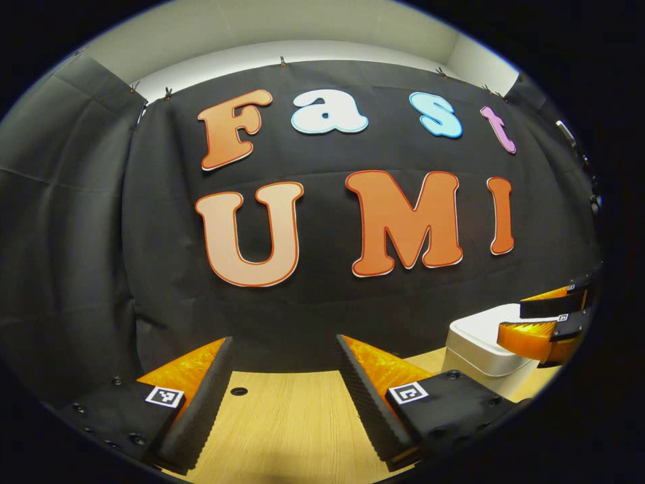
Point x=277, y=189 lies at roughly 557 millimeters from the camera.
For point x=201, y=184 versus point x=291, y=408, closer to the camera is point x=291, y=408.
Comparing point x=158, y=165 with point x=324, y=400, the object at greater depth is point x=158, y=165.
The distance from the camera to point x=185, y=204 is 564 millimeters.
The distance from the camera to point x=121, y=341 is 341 millimeters.
